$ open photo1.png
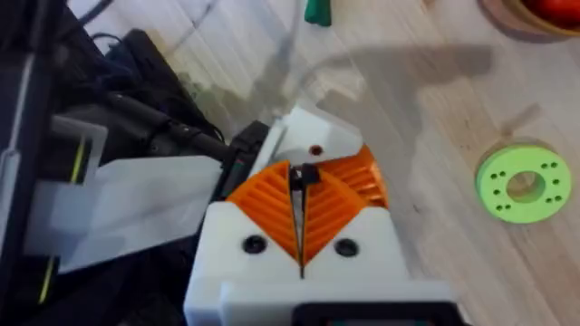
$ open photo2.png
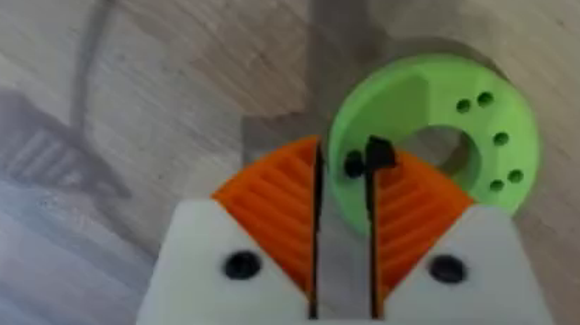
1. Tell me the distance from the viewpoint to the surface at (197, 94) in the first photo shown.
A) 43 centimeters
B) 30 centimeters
A) 43 centimeters
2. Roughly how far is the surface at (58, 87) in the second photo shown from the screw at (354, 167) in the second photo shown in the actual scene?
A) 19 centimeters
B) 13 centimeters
B) 13 centimeters
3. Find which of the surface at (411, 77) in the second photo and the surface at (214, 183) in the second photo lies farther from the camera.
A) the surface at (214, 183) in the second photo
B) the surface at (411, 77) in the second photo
A) the surface at (214, 183) in the second photo
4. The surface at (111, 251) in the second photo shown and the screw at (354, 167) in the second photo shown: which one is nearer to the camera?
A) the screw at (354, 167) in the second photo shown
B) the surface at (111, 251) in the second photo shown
A) the screw at (354, 167) in the second photo shown
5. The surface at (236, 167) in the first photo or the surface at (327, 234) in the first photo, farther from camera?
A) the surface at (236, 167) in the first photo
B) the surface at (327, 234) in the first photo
A) the surface at (236, 167) in the first photo
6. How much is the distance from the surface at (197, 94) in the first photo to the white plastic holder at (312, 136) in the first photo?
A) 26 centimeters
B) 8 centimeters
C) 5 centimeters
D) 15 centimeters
A) 26 centimeters
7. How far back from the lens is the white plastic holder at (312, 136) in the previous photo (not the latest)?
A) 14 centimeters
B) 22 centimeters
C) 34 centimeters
B) 22 centimeters
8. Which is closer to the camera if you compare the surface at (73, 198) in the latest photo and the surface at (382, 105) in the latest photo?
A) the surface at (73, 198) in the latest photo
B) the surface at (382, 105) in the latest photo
B) the surface at (382, 105) in the latest photo
